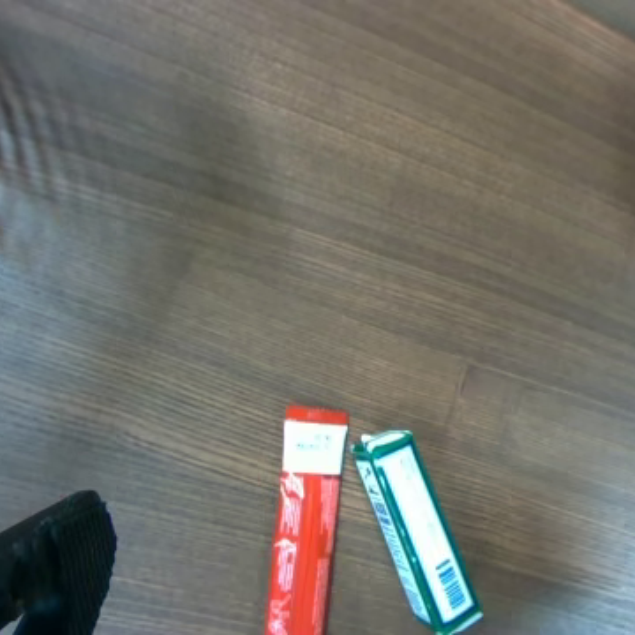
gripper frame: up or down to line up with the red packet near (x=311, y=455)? Move down.
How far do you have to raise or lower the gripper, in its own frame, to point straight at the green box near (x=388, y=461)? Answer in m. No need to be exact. You'd move 0.11 metres down.
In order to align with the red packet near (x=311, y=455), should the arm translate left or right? From what I can see, left.
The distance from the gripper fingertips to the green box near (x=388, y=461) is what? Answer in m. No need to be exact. 0.18 metres from the fingertips.
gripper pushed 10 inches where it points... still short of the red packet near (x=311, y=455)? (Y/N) N
